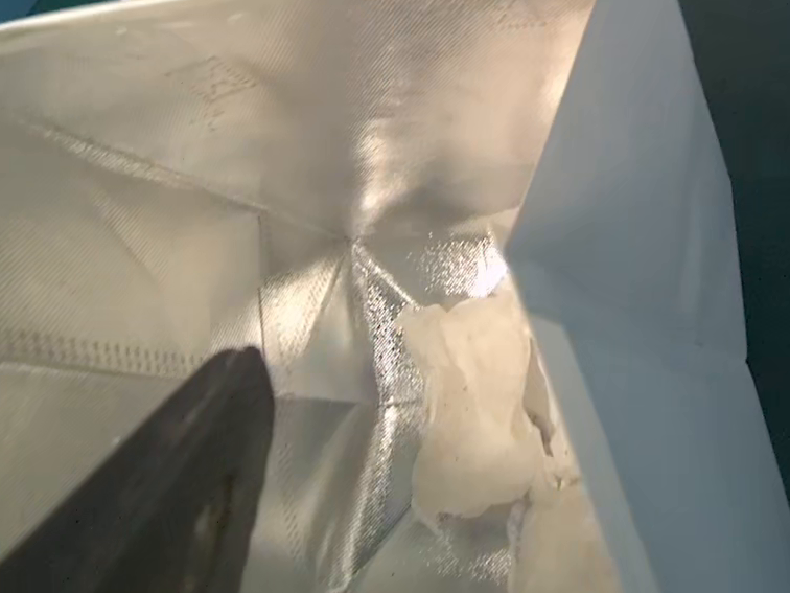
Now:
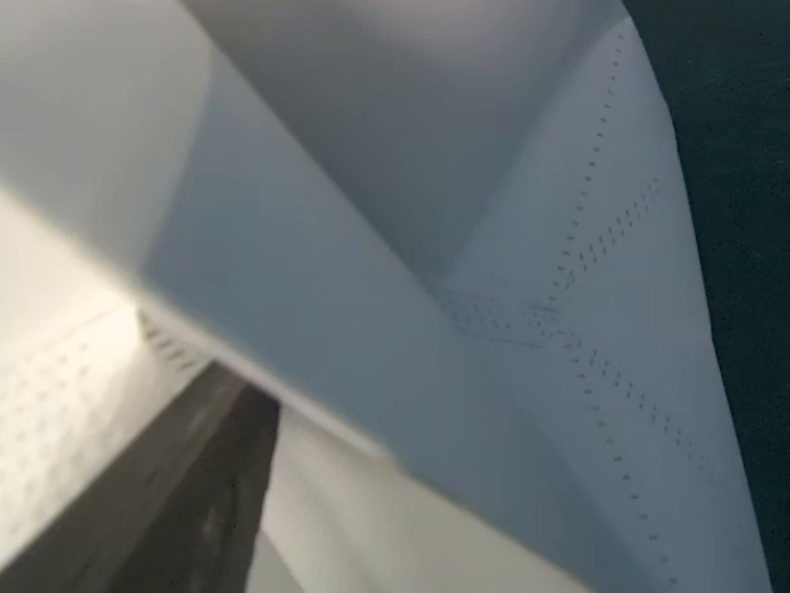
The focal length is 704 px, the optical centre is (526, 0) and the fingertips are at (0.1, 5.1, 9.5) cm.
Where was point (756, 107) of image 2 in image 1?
out of view
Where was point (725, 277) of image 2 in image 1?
[765, 320]
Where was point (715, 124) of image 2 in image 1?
[763, 206]
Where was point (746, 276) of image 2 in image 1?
[780, 320]
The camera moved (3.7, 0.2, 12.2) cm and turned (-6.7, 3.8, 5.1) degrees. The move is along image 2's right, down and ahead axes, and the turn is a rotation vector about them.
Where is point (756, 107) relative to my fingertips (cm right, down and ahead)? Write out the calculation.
Same point in image 1: out of view, so can't triangulate
Depth ≈ 28.9 cm
Right of the camera ≈ 9.4 cm
Down from the camera ≈ 4.1 cm
Offset = (right, down, depth) - fingertips = (9.4, 4.1, 28.9) - (0.1, 5.1, 9.5) = (9.3, -1.0, 19.4) cm
Between the fingers? no
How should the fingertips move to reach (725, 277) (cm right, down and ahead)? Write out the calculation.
Same point in image 1: (765, 320)
Lens distortion: small, but non-square pixels can throw off triangulation
Depth ≈ 26.4 cm
Right of the camera ≈ 7.5 cm
Down from the camera ≈ 9.7 cm
Offset = (right, down, depth) - fingertips = (7.5, 9.7, 26.4) - (0.1, 5.1, 9.5) = (7.4, 4.6, 16.9) cm
Between the fingers? no
